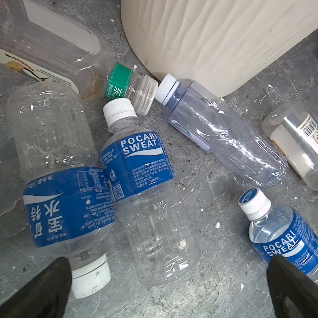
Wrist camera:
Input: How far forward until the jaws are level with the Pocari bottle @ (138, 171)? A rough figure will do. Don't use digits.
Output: Nine centimetres
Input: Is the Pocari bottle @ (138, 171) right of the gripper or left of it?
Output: Left
